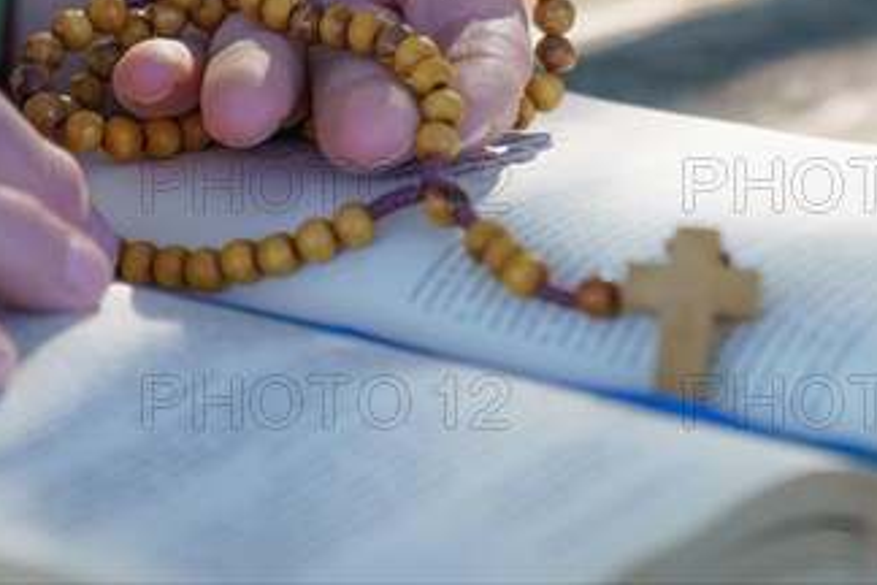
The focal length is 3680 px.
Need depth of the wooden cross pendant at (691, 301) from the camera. 73.6 cm
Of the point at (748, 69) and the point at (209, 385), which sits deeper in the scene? the point at (748, 69)
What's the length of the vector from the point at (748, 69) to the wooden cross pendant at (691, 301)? 33.5 cm
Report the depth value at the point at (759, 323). 74.3 cm
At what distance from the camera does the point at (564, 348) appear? 74.8 cm
